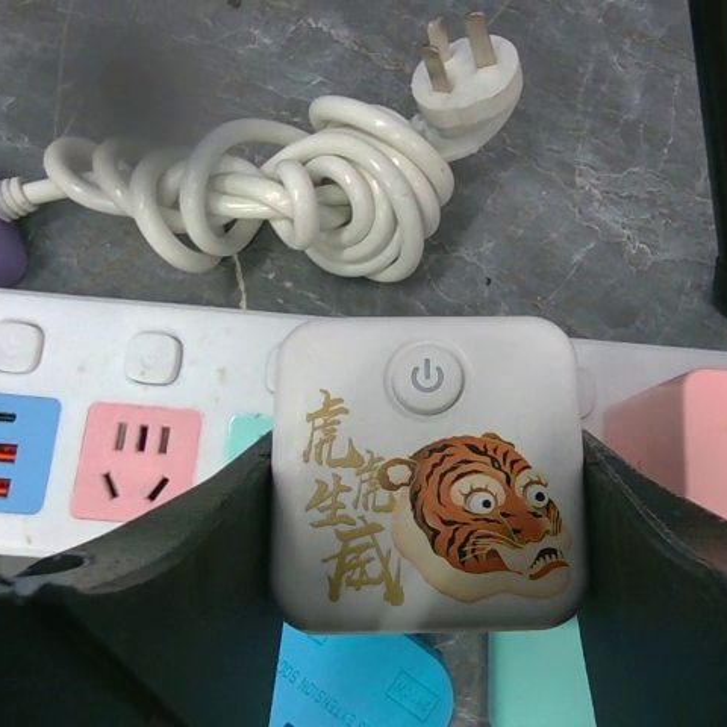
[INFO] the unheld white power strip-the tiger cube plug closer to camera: The tiger cube plug.
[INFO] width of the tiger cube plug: 53 millimeters.
